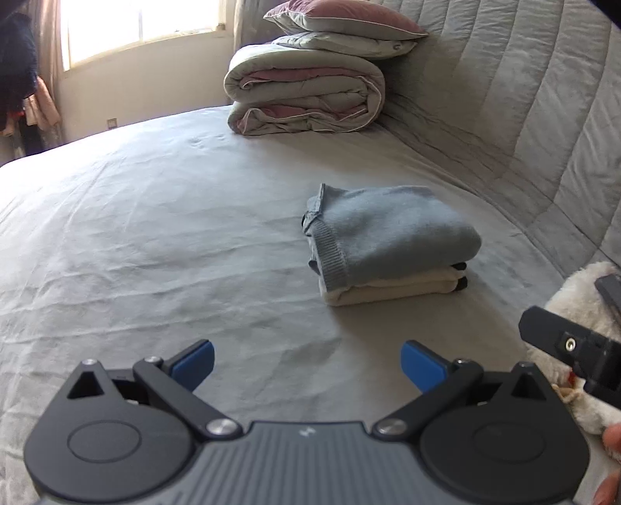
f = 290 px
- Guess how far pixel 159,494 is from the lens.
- Estimated at 3.7 cm.
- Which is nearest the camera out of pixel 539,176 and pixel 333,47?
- Looks like pixel 539,176.
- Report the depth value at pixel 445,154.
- Maybe 63.8 cm.
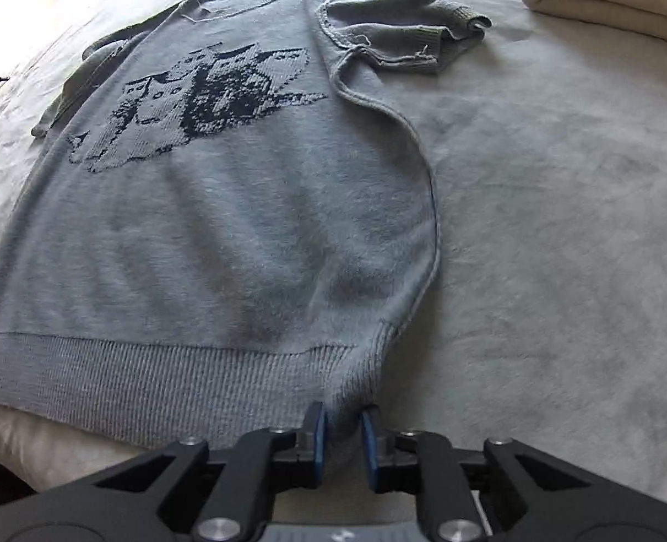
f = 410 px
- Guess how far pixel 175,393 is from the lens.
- Estimated at 20.3 cm.
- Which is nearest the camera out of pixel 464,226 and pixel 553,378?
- Looks like pixel 553,378.
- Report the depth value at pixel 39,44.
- Maybe 74.8 cm.
